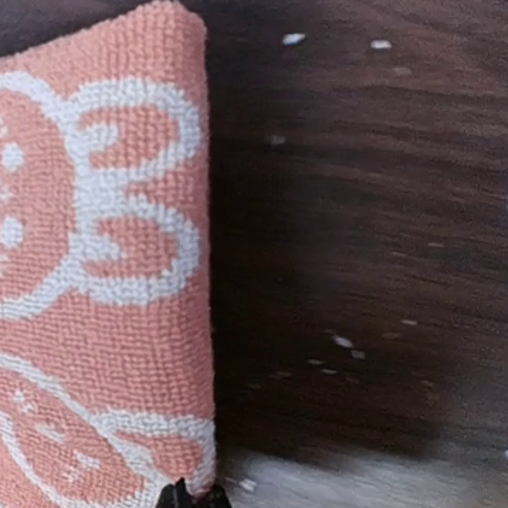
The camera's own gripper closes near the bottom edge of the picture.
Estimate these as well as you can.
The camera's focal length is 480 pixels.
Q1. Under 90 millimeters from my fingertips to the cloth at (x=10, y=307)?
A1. yes

